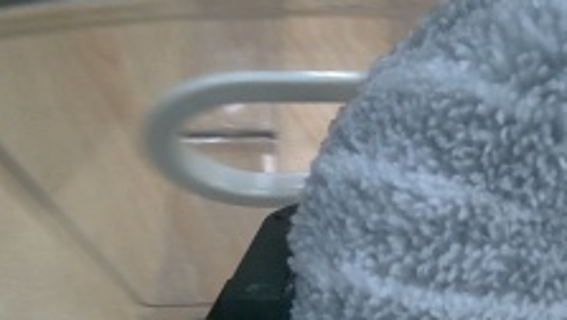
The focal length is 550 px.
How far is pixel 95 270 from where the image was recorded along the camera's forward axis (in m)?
0.221

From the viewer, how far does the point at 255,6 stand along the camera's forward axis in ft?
0.959

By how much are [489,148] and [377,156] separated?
15 mm

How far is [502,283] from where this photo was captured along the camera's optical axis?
2.48 inches

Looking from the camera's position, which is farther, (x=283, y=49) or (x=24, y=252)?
(x=283, y=49)

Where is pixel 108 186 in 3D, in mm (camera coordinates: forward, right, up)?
(241, -70, -12)

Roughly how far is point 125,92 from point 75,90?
0.073ft

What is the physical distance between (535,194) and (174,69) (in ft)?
0.749

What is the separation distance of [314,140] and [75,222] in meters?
0.101

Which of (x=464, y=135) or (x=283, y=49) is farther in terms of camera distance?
(x=283, y=49)

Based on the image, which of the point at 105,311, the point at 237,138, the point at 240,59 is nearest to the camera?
the point at 105,311

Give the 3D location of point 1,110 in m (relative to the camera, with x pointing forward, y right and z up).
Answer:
(0.267, -0.119, 0.020)

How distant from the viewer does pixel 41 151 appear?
0.254 metres

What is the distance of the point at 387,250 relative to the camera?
0.224 feet

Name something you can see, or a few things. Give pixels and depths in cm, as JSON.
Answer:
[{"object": "fluffy grey ribbed cloth", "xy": [509, 290], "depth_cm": 6.3}]

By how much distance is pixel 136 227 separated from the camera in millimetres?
230

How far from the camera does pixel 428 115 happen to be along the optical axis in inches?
2.72

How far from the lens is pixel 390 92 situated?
73 millimetres
